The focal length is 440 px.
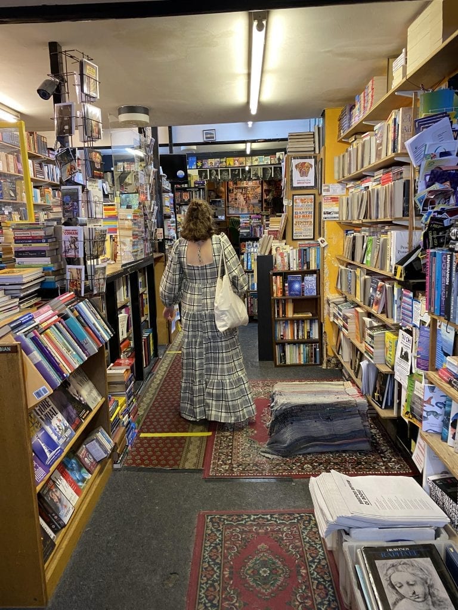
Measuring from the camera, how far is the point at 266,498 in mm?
2609

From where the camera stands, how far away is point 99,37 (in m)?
2.90

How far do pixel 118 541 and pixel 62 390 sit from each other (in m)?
0.85

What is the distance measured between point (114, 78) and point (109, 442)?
9.91ft

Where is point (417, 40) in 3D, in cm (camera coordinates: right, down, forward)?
(105, -148, 247)

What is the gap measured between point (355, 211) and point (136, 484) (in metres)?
2.94

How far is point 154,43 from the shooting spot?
3041 mm

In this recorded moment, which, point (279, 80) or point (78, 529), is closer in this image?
point (78, 529)

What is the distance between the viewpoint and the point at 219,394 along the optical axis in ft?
11.3

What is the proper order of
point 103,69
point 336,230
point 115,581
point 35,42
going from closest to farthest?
1. point 115,581
2. point 35,42
3. point 103,69
4. point 336,230

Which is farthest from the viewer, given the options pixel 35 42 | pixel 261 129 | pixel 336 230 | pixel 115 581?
pixel 261 129

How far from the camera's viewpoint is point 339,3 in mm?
2057

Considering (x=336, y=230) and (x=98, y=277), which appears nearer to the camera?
(x=98, y=277)

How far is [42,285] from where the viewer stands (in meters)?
2.49

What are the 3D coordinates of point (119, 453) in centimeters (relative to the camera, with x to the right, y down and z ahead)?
(-75, 102, 303)

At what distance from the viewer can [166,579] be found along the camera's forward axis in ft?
6.61

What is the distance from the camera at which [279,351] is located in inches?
201

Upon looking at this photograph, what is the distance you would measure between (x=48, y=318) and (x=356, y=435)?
2202mm

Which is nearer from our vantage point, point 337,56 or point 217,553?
point 217,553

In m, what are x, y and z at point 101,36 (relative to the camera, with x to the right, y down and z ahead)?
(-0.83, -1.75, 2.88)

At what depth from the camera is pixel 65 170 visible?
8.71ft

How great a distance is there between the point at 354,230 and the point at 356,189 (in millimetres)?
530

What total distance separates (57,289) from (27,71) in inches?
88.3
